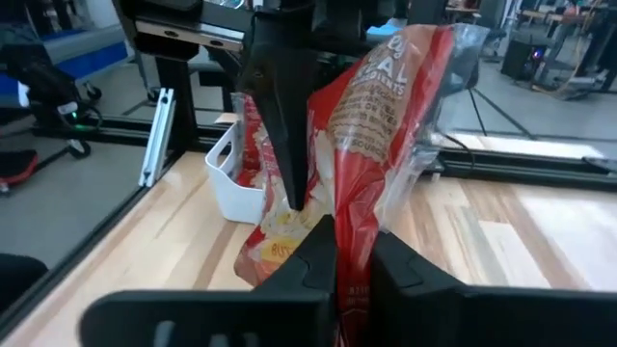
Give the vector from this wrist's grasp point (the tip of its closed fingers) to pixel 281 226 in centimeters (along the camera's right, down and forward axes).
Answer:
(-2.5, 0.6, 4.2)

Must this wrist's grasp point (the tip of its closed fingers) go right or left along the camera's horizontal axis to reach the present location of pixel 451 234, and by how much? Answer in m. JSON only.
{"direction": "right", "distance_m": 0.165}

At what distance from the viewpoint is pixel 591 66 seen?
3.66 meters

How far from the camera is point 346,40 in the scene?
15.9 centimetres

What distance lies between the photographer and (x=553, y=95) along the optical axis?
12.409ft

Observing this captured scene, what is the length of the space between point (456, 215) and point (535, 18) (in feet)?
15.65

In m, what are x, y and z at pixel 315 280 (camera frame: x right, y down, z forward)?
(0.001, 0.021, 0.063)

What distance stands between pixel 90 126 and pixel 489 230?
67.7 cm

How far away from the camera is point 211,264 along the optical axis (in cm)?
33.6

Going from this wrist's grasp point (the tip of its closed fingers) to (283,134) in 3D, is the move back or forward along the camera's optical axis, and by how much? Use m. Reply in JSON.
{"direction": "forward", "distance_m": 0.048}

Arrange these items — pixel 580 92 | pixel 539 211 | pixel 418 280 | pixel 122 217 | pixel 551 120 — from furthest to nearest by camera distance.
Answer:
pixel 580 92 > pixel 551 120 > pixel 539 211 > pixel 122 217 > pixel 418 280

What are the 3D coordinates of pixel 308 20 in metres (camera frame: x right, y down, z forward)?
(-0.002, -0.077, 0.154)

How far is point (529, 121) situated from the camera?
300.7 centimetres

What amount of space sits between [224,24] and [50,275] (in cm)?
32.2

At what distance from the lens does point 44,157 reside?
205.8 centimetres

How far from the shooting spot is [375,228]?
0.09m

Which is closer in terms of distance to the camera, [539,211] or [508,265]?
[508,265]

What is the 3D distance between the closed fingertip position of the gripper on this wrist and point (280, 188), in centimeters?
6.0

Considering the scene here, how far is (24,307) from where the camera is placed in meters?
0.28

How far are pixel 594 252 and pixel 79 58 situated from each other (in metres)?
2.95

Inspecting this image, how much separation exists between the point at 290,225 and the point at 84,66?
113.31 inches

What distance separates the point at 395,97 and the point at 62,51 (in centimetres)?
275.7

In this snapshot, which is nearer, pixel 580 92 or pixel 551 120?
pixel 551 120

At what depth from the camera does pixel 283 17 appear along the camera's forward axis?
0.15 m

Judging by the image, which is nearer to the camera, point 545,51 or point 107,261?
point 107,261

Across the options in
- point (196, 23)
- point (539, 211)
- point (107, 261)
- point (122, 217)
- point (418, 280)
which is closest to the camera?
point (418, 280)

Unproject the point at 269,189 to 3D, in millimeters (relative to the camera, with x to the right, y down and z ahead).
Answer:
(-23, 7, 165)
